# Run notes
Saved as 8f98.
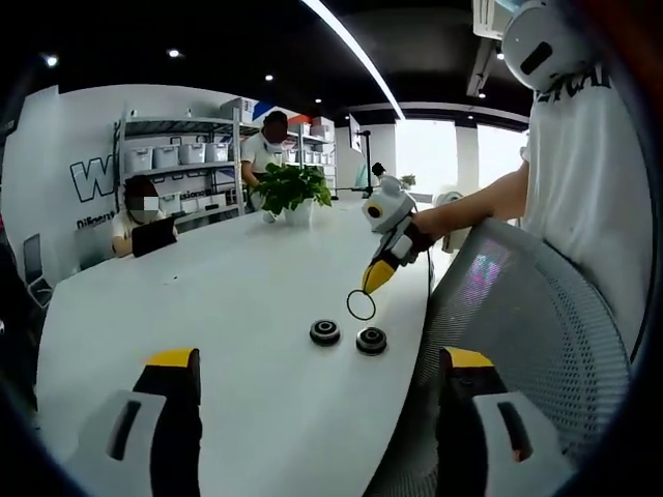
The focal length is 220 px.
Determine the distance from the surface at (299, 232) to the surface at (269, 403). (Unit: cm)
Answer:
75.2
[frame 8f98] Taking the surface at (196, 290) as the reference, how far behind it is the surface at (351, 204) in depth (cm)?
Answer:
126.3
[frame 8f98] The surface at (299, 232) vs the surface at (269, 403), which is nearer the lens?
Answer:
surface at (269, 403)
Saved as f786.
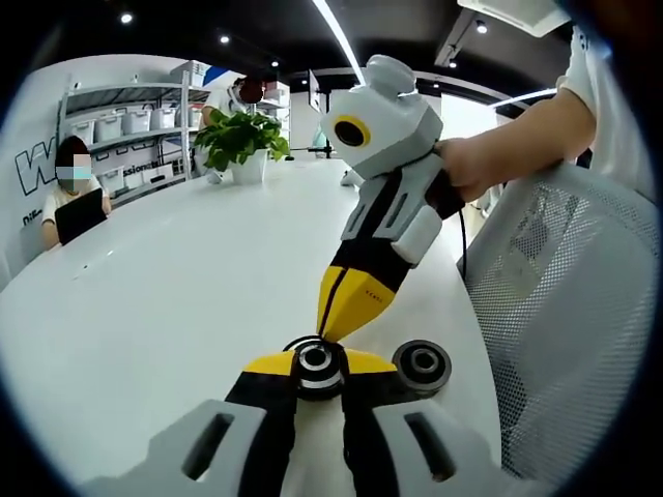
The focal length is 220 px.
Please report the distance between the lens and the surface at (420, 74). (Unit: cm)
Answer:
342.1
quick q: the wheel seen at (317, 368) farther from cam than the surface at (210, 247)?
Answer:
no
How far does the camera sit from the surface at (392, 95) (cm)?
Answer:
11.3
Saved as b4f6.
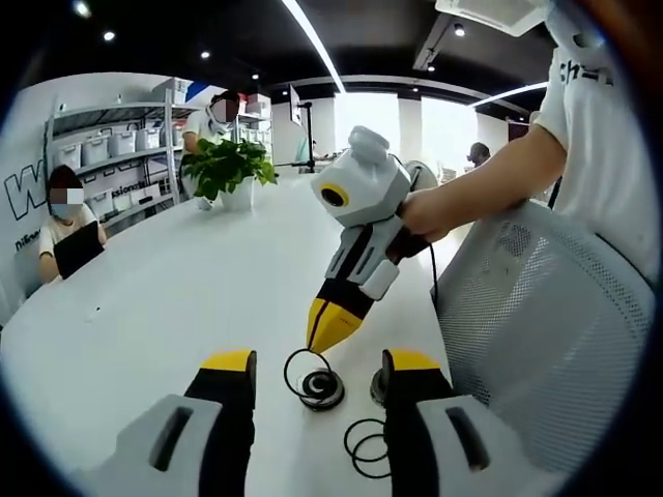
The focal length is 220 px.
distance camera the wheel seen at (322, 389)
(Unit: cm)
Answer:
16.5
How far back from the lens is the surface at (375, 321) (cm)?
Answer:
26.9
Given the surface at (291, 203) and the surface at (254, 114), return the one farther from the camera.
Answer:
surface at (254, 114)
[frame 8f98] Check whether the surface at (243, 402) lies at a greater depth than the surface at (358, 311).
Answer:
no
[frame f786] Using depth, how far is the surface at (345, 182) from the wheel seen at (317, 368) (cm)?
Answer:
65.3
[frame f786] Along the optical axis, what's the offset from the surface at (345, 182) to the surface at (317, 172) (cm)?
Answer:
30.4
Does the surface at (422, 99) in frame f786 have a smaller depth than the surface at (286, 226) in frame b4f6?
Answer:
yes
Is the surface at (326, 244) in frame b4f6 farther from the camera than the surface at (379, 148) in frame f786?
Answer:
yes
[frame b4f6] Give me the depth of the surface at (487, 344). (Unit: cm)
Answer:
19.0
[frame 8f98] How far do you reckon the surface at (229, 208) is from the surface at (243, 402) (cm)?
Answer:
257.9
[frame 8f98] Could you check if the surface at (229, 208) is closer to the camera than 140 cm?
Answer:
no
